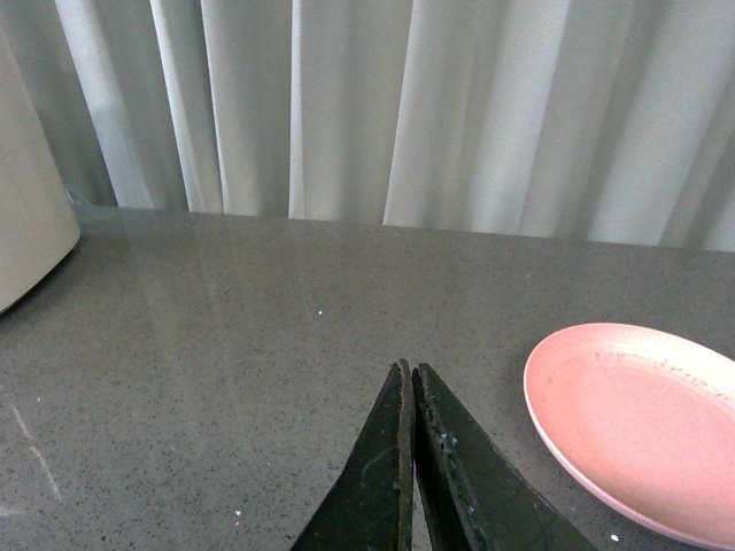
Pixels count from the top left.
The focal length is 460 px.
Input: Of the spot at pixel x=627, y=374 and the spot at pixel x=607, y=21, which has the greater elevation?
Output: spot at pixel x=607, y=21
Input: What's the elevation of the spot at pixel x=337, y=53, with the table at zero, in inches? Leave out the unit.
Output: 10.0
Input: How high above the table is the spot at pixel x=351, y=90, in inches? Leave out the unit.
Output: 8.1
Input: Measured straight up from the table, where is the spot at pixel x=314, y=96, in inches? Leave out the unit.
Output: 7.9
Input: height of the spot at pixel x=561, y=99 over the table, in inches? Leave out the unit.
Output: 8.1
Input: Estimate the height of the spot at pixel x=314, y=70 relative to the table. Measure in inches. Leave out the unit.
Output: 9.2
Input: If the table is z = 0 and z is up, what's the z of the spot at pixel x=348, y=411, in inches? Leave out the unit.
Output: 0.0
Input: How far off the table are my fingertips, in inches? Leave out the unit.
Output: 9.4
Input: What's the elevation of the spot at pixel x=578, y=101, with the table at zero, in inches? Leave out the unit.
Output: 8.0
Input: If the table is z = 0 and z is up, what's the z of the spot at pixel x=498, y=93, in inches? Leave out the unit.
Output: 8.2
